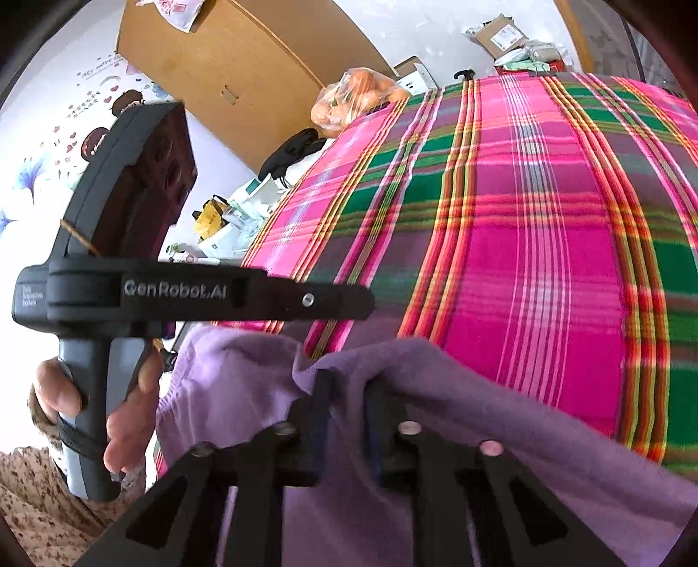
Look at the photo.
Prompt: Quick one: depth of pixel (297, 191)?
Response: Pixel (297, 191) sits about 0.394 meters away.

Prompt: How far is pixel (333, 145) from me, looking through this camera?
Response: About 0.437 meters from the camera.

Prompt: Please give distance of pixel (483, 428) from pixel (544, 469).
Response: I get 0.037 meters.

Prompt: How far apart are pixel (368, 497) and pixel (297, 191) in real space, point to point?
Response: Approximately 0.408 meters.

